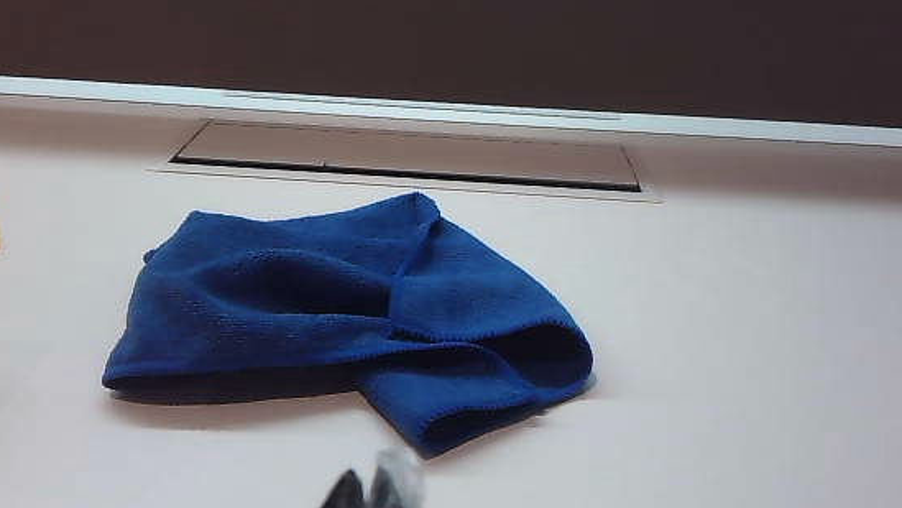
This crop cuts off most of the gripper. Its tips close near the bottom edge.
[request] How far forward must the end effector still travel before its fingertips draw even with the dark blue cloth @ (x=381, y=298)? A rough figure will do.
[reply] 23 cm.
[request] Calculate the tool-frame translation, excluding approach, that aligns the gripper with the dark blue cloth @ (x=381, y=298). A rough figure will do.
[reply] 3 cm to the left and 16 cm down.
